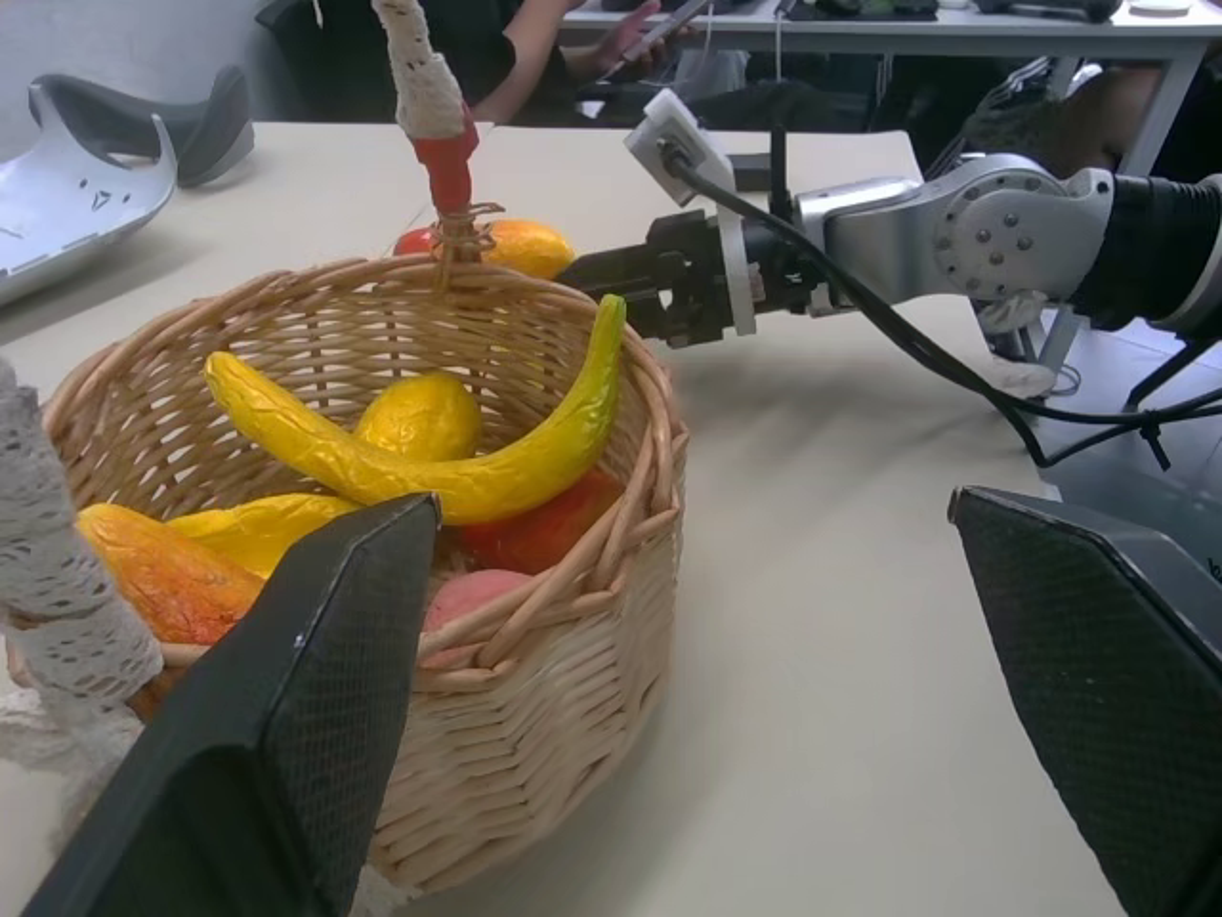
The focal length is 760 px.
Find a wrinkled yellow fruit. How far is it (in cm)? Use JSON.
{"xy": [426, 419], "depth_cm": 29.0}
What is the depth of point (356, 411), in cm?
31.0
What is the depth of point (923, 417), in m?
0.38
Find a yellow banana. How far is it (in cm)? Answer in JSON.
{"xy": [485, 488], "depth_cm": 23.8}
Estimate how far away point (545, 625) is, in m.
0.17
